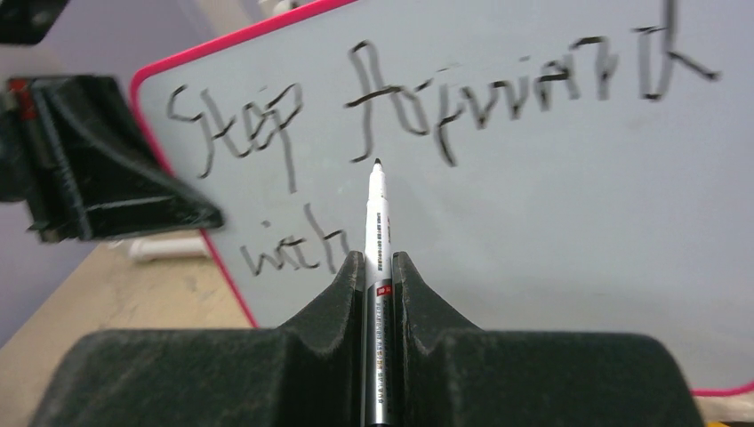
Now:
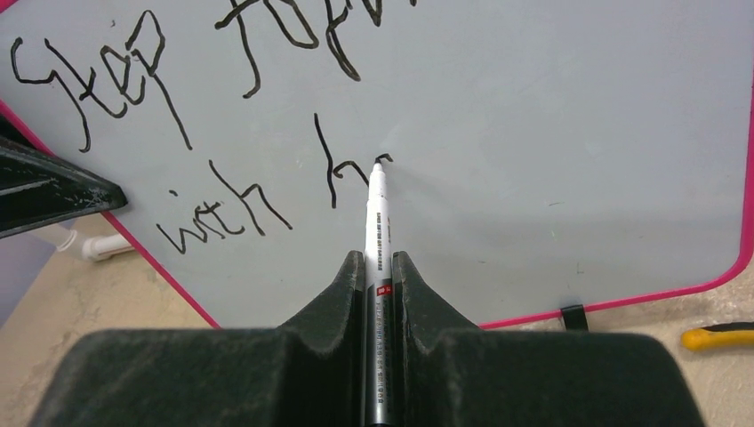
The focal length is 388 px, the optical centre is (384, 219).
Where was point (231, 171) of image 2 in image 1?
[323, 215]
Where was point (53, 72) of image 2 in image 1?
[200, 114]
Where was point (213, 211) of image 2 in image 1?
[296, 245]
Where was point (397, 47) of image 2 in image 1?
[491, 146]
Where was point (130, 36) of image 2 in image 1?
[273, 99]
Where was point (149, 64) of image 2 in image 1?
[282, 122]
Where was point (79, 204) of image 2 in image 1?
[186, 219]
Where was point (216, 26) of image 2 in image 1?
[346, 105]
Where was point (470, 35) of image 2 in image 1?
[553, 148]
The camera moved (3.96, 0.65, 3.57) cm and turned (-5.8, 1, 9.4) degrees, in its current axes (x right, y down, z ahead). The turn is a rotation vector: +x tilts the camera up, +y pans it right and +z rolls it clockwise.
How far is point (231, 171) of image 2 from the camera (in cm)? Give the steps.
Match in image 1: (323, 215)
Lens distortion: small
Corrected for the turn = (323, 215) rotated by (5.8, -1, -9.4) degrees = (313, 186)
Shift in x = 313 - 231 = 82 px
Pixels from centre = 313 - 384 = -71 px
Depth = (focal length * move right - pixels from centre * move ahead) / shift = (388 * 3.96 - (-71) * 3.57) / 82 = (1536.48 - (-253.47)) / 82 = 1789.95 / 82 = 21.8 cm
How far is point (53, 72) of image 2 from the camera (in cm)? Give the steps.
Match in image 1: (200, 114)
Lens distortion: small
Corrected for the turn = (200, 114) rotated by (5.8, -1, -9.4) degrees = (167, 103)
Shift in x = 167 - 53 = 114 px
Pixels from centre = 167 - 384 = -217 px
Depth = (focal length * move right - pixels from centre * move ahead) / shift = (388 * 3.96 - (-217) * 3.57) / 114 = (1536.48 - (-774.69)) / 114 = 2311.17 / 114 = 20.3 cm
